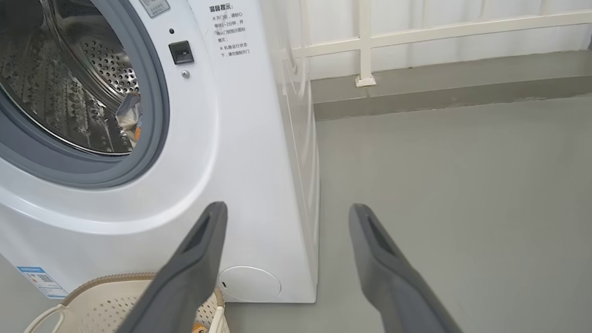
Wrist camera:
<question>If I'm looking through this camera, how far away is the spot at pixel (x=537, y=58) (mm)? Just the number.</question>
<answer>1095</answer>
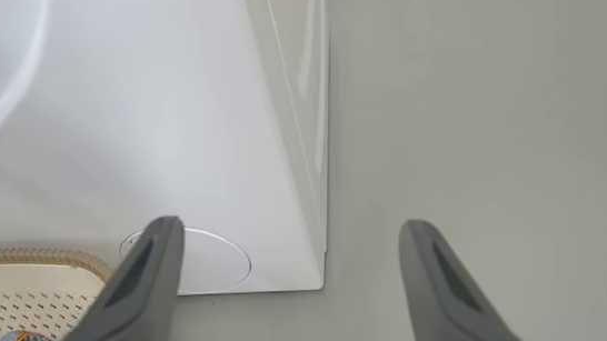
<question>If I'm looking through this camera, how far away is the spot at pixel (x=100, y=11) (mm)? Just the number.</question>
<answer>256</answer>
